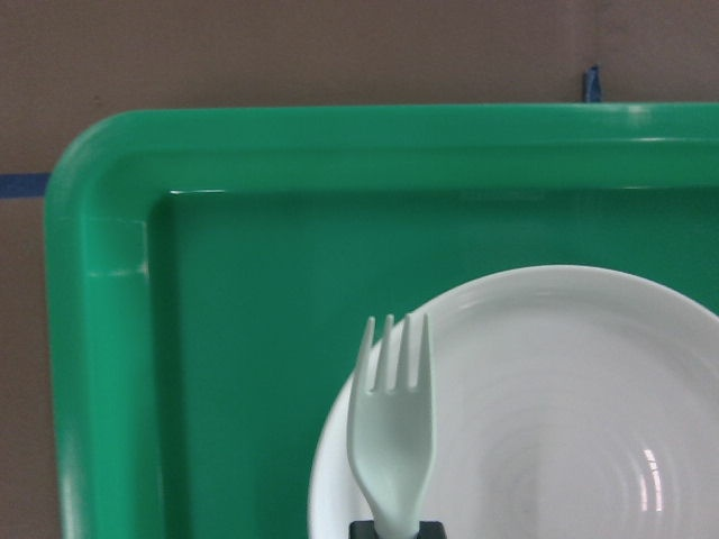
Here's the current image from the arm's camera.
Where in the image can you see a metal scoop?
Not in frame.
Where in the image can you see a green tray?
(x=224, y=338)
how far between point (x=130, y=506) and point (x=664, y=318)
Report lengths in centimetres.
21.2
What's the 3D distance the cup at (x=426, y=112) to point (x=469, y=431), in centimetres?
Not in view.
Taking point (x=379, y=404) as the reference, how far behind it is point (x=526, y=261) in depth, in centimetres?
5.7
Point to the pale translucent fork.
(x=390, y=421)
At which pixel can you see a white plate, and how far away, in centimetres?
(x=584, y=404), 20.6 centimeters
